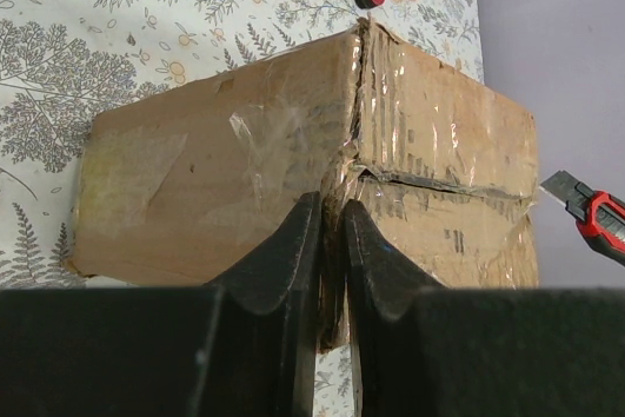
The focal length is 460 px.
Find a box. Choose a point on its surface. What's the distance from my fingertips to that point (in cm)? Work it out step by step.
Where the fingertips would meet: pixel (333, 209), depth ≈ 14.9 cm
Box: pixel (194, 172), depth ≈ 19.1 cm
Ahead = object depth − fingertip depth = 19.1 − 14.9 = 4.2 cm
Right of the fingertips ≈ -5.8 cm
Down from the fingertips ≈ -1.0 cm
Total distance = √(ahead² + right² + down²) = √(4.2² + (-5.8)² + (-1.0)²) = 7.2 cm
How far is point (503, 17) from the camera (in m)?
0.778
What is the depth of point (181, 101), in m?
0.211
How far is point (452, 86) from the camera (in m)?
0.192
